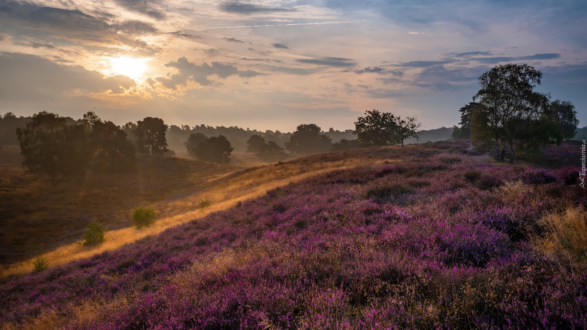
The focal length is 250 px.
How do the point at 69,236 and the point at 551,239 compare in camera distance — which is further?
the point at 69,236

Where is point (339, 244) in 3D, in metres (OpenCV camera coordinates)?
(0.86, 1.47, 4.68)

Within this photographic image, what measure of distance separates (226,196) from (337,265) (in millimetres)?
21560

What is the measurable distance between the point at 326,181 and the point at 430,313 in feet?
38.0

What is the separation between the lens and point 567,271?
286 centimetres

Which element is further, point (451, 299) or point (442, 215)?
point (442, 215)

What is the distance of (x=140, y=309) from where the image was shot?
12.9 ft

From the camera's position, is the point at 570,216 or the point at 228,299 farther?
the point at 570,216

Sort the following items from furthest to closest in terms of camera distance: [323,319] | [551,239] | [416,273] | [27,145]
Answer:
[27,145] → [551,239] → [416,273] → [323,319]

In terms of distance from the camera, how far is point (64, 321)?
480 cm

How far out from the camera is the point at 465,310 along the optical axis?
2.40 metres

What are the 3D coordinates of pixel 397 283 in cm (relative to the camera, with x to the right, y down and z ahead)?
(133, 151, 323)

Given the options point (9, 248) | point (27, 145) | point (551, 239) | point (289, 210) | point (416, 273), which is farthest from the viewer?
point (27, 145)

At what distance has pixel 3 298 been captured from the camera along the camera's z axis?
8.30 metres

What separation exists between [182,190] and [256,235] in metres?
39.0

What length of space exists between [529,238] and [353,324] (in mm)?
3989

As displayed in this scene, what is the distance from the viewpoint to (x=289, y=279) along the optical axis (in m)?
3.57

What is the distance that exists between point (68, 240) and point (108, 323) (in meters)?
25.3

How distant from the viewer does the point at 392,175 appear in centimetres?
1236

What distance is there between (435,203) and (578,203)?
2.58m

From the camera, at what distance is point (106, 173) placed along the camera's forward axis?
5653cm

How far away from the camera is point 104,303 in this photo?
16.0 feet

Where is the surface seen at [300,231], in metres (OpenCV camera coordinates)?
(0.19, 1.68, 6.37)
